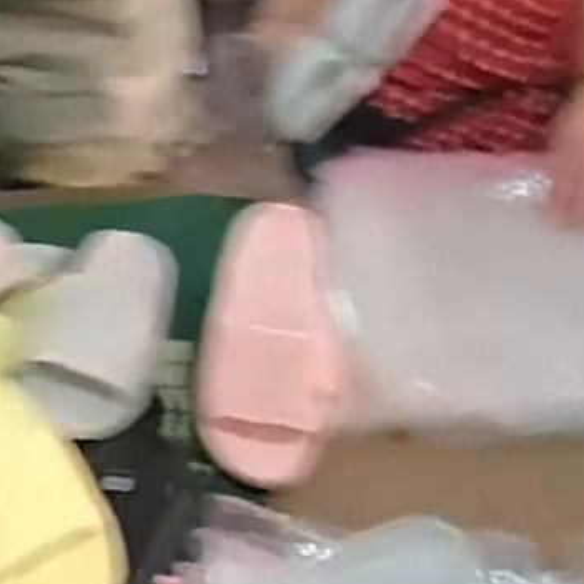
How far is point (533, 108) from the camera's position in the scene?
120.1 cm

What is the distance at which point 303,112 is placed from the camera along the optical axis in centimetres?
95.8

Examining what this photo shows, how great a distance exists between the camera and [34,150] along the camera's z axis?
1.906 metres

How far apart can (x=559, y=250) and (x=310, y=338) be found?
27.7cm

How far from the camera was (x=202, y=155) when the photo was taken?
2142mm

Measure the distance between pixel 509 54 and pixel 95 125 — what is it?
944 mm

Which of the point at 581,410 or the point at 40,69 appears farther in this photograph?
the point at 40,69

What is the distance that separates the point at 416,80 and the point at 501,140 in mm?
131

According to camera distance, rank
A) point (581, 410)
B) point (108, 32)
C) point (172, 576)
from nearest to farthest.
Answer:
point (172, 576) < point (581, 410) < point (108, 32)

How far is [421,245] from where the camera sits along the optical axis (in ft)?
3.413

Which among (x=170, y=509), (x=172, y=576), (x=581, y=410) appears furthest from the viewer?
(x=581, y=410)

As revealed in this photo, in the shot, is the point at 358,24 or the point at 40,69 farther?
the point at 40,69

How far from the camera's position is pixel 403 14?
93.9 centimetres

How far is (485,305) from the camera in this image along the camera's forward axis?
39.40 inches

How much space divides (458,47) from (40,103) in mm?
979

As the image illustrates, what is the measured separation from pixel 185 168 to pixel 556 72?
3.459 feet

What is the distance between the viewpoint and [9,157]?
1918 millimetres

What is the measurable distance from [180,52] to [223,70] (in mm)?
225

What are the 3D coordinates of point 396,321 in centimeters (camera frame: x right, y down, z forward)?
(11.4, 3.2, 105.0)

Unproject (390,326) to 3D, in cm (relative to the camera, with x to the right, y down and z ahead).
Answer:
(10.7, 3.8, 105.4)

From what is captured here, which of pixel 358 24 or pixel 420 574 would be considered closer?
pixel 420 574

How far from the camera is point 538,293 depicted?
96.8 centimetres

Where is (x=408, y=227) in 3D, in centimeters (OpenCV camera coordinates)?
(12.7, -7.1, 105.0)
